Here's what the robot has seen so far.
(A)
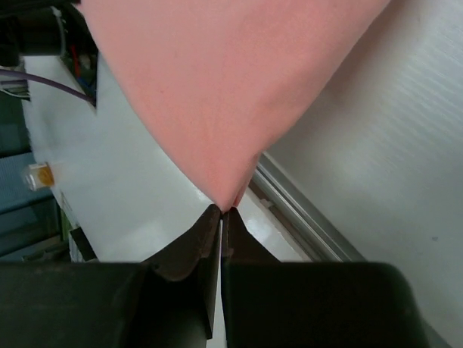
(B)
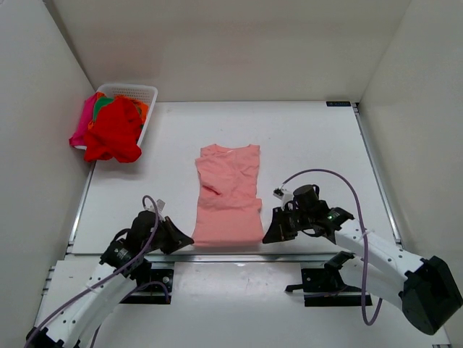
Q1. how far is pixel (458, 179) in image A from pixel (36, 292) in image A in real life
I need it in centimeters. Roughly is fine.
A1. 16 cm.

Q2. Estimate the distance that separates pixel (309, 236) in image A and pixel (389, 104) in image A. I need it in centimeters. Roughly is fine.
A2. 10 cm.

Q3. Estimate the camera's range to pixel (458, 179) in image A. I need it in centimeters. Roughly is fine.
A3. 13 cm.

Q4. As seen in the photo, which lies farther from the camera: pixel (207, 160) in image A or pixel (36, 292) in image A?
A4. Pixel (207, 160) in image A.

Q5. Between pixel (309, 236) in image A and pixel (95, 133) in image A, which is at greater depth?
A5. Pixel (95, 133) in image A.

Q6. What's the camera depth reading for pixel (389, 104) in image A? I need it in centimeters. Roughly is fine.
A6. 14 cm.

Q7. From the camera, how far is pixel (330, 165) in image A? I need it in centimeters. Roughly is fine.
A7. 18 cm.

